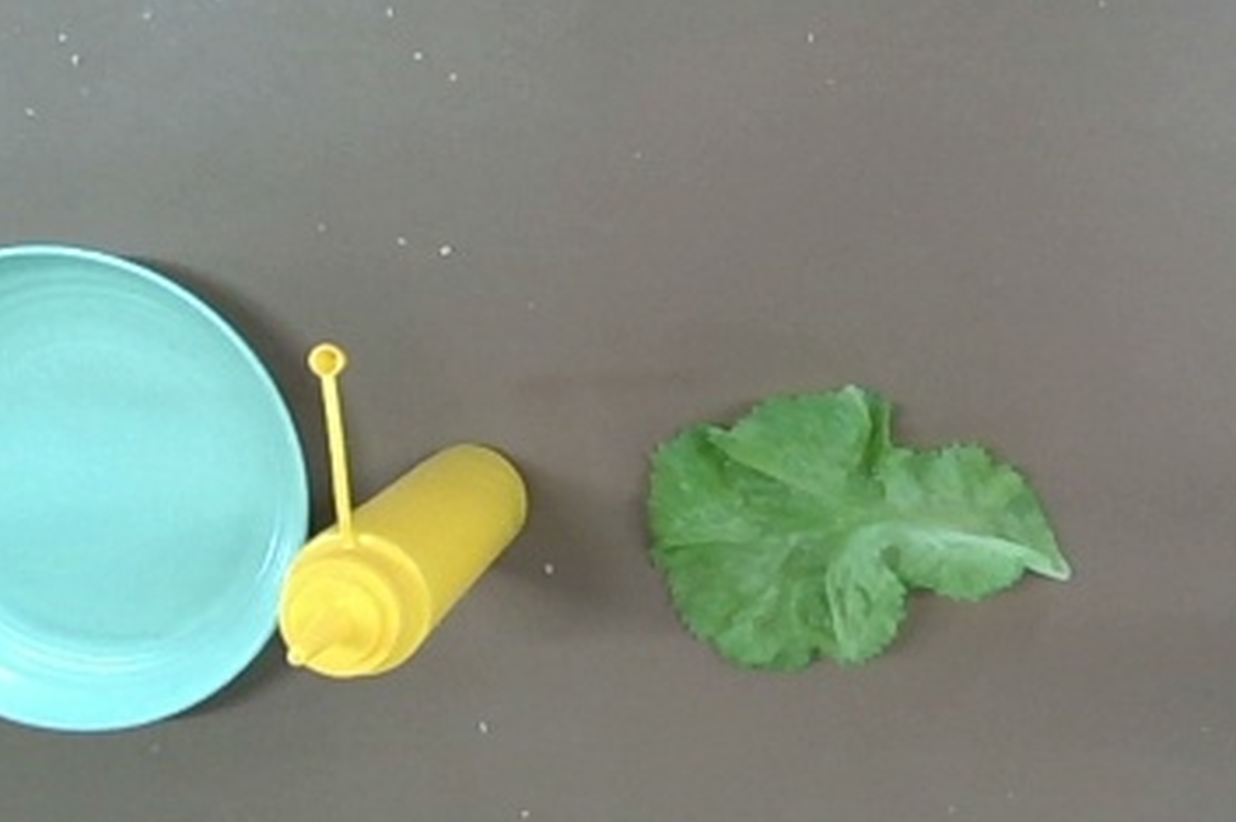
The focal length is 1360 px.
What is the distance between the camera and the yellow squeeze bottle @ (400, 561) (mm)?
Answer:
That's 419 millimetres.
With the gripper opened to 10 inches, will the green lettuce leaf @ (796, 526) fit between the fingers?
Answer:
yep
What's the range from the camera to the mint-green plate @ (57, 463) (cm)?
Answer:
It's about 55.5 centimetres away.
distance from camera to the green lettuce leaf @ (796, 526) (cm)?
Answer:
I'd say 54.9 centimetres.
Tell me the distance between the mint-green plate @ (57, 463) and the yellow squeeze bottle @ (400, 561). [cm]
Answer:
Close to 23.0 centimetres.
